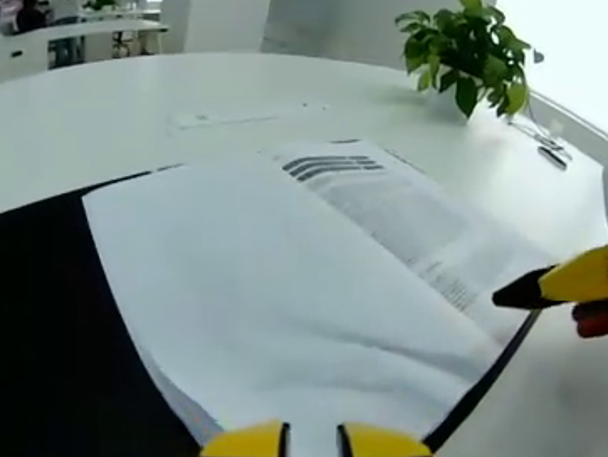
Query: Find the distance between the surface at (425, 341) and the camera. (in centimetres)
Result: 20.0 cm.
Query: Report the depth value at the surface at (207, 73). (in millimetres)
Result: 711 mm.
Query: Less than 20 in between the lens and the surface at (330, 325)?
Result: Yes.
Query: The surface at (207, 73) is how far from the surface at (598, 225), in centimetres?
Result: 86.9 cm.
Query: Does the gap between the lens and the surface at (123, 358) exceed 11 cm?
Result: Yes.
